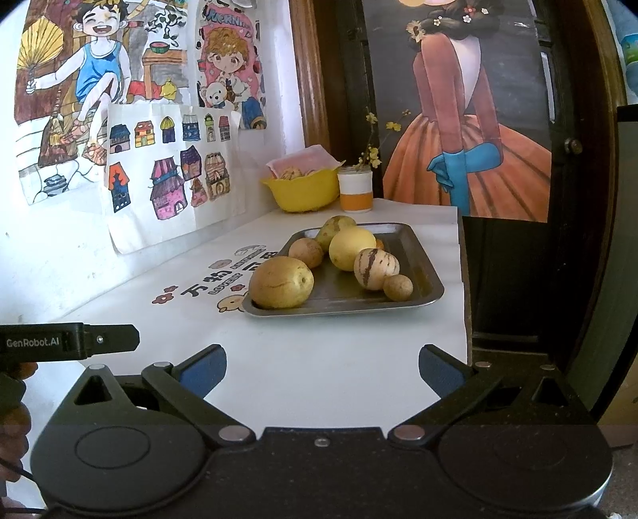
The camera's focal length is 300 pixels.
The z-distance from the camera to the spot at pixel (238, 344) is 10.1 in.
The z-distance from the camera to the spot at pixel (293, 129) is 31.9 in.
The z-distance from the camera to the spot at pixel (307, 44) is 26.2 in.
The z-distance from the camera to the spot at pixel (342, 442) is 2.1 in.
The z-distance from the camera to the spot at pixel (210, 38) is 19.1 in.
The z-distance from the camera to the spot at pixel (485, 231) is 35.5 in.
